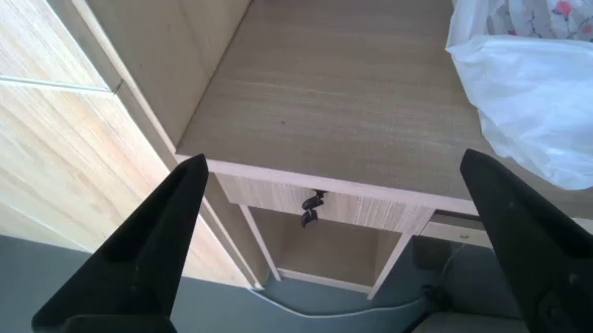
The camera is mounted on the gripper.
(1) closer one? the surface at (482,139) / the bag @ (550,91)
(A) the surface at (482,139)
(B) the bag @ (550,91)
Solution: (B)
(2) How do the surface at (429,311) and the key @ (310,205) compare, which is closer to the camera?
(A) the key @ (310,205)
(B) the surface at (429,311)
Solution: (A)
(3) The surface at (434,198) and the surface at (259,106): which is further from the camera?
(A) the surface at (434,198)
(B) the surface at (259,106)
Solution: (B)
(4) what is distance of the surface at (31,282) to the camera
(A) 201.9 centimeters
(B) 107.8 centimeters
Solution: (B)
